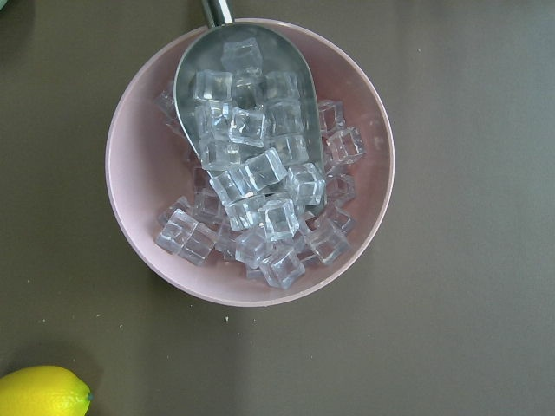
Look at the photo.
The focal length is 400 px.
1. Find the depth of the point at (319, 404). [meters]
Roughly 0.362 meters from the viewpoint.
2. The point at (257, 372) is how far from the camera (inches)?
Estimated at 14.4 inches.
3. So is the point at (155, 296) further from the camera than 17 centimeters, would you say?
yes
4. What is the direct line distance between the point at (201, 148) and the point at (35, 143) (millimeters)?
Somewhere around 200 millimeters.
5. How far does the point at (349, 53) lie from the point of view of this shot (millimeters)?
Its depth is about 376 millimeters.
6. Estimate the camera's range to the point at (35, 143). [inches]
Its depth is about 15.1 inches.
